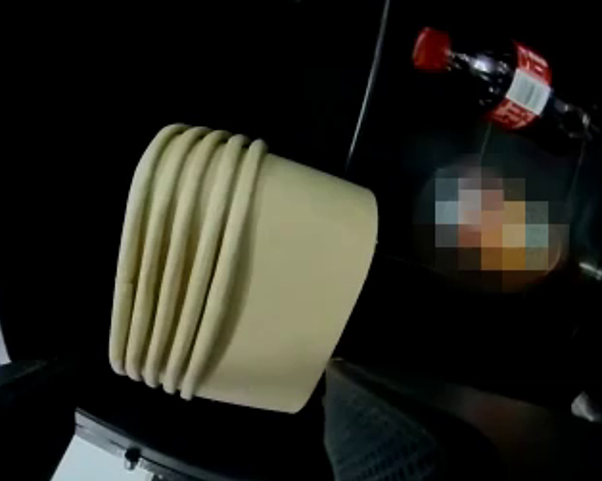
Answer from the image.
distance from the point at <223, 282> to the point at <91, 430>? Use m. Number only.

0.12

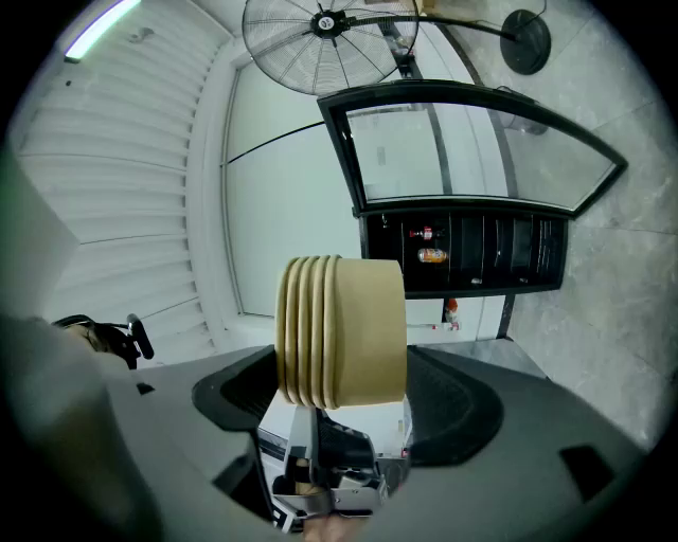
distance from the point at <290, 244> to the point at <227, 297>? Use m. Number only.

1.06

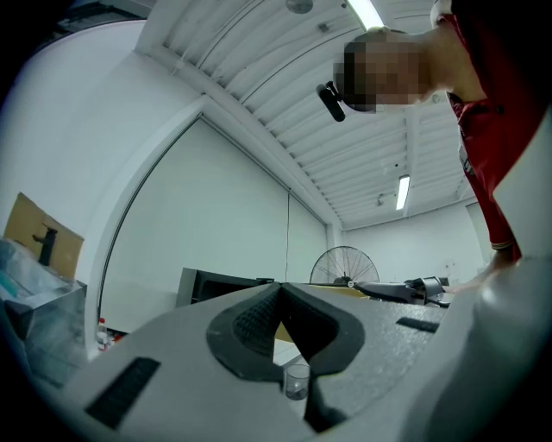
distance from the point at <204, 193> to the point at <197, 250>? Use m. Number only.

0.53

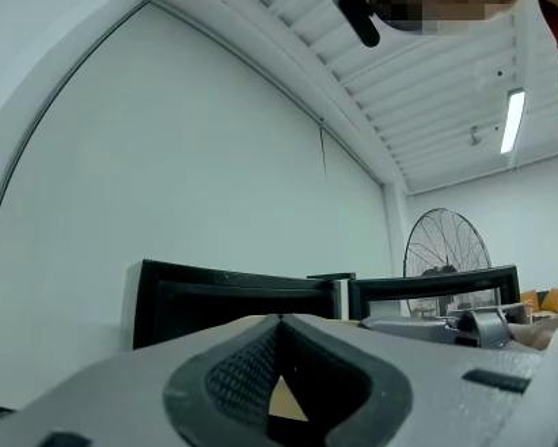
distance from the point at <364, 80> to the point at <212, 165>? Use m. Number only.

1.86

